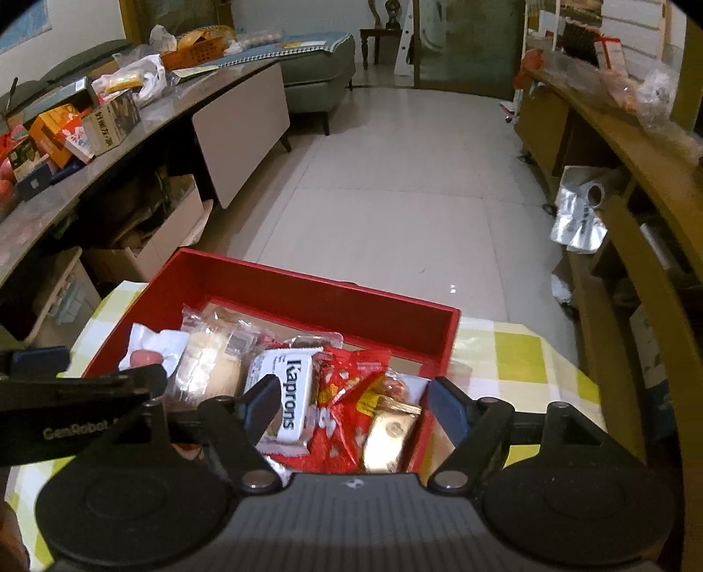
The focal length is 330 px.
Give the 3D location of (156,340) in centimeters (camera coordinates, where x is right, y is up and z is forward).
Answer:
(-15.3, -2.7, 22.0)

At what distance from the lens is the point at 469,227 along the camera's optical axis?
815mm

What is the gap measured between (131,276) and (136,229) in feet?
0.41

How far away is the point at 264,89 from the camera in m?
0.84

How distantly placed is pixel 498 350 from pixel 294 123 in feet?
4.73

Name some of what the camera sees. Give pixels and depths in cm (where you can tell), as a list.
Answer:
- gold packet [391, 436]: 21.0 cm
- clear-wrapped bun [211, 365]
- red box [317, 291]: 26.9 cm
- red snack bag [352, 396]: 20.5 cm

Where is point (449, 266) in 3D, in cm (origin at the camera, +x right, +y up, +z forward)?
(22.0, 9.1, 73.1)

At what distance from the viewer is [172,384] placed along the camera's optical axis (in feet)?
0.67

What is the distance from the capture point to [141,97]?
2.062ft

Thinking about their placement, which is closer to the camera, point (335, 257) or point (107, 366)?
point (107, 366)

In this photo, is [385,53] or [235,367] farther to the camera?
[385,53]

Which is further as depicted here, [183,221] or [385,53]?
[385,53]

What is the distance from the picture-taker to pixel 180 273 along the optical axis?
307mm

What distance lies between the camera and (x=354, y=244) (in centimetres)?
79.4

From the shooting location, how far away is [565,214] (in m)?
0.59

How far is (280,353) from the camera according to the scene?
23.9 centimetres

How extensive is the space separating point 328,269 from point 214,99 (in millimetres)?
508

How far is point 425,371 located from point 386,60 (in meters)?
3.22
